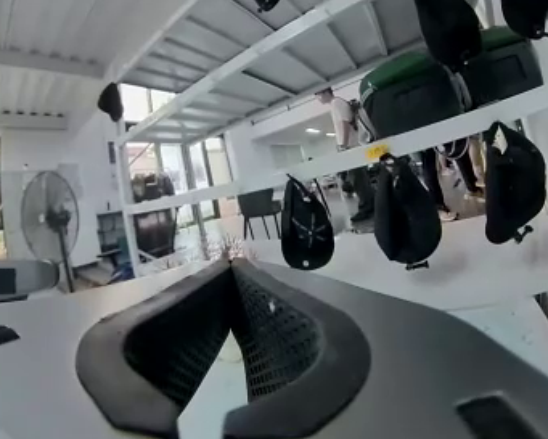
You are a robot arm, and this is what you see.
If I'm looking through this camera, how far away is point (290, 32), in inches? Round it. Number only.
23
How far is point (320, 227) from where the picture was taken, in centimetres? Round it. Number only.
67
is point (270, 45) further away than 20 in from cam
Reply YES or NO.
YES
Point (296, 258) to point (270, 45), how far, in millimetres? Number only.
651
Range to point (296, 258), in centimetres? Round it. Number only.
72
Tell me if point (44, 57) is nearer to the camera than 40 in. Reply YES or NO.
NO
